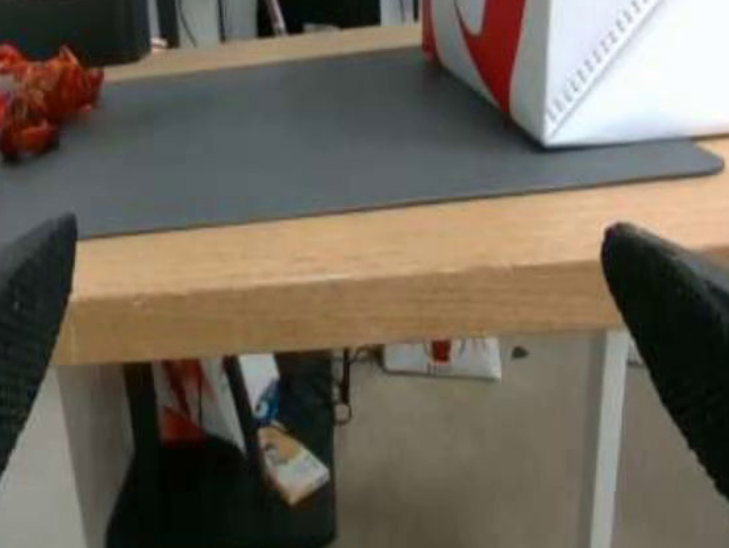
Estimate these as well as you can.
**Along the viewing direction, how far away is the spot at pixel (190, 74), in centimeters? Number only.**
62.8

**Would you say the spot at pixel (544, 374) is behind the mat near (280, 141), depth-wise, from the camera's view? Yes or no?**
Yes.

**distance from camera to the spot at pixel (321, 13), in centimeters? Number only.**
278.2

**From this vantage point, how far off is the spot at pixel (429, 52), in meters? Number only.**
0.579

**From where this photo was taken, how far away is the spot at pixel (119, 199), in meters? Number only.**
0.312

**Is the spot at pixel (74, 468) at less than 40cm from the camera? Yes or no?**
No.

